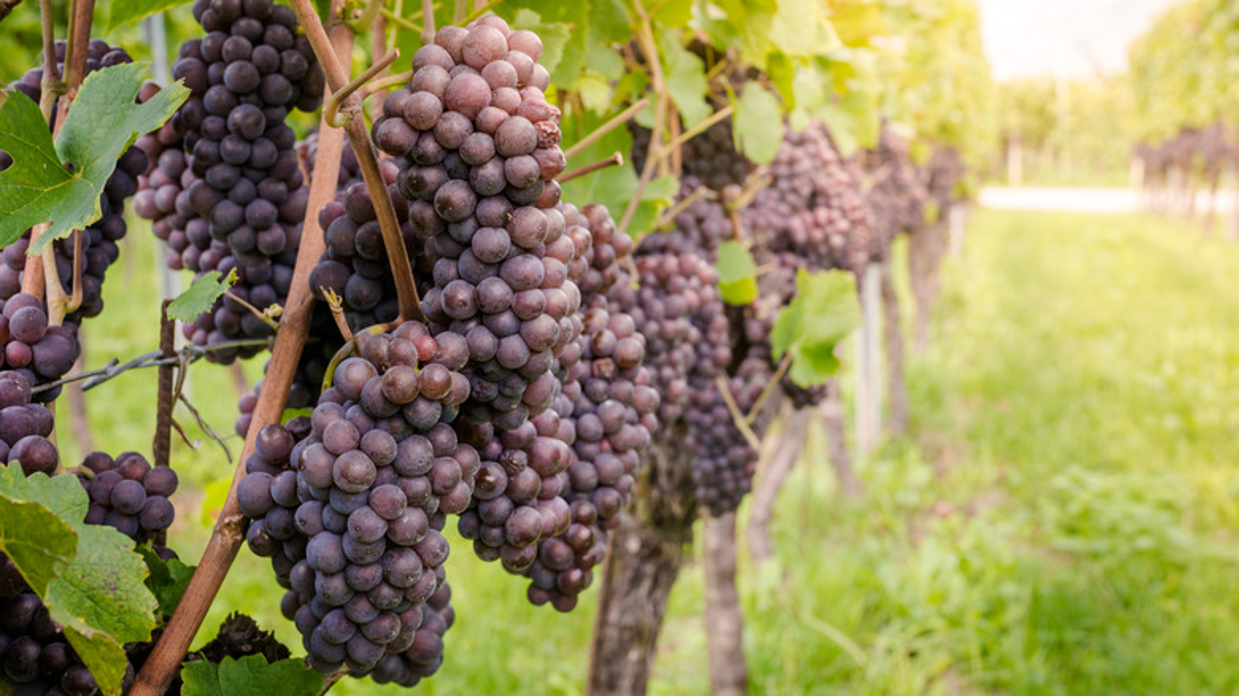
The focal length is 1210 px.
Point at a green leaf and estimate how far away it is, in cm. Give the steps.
Pixel: (104, 588)
Edges: (83, 525), (123, 642)
Span in the image = sqrt((123 - 83)**2 + (642 - 525)**2) = 124 px
Physical span ~ 4.0 cm
Depth = focal length * physical span / span in the image = 1210 * 4.0 / 124 = 39.0 cm
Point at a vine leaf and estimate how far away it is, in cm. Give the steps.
Pixel: (815, 324)
Edges: (795, 382), (834, 272)
Span in the image = sqrt((834 - 795)**2 + (382 - 272)**2) = 117 px
Physical span ~ 8.2 cm
Depth = focal length * physical span / span in the image = 1210 * 8.2 / 117 = 84.8 cm
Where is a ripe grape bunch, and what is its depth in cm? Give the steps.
Pixel: (488, 210)
Edges: (459, 29), (520, 426)
Span in the image = sqrt((520 - 459)**2 + (426 - 29)**2) = 402 px
Physical span ~ 13.2 cm
Depth = focal length * physical span / span in the image = 1210 * 13.2 / 402 = 39.7 cm
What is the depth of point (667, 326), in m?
0.673
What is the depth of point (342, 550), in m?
0.404
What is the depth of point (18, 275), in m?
0.463
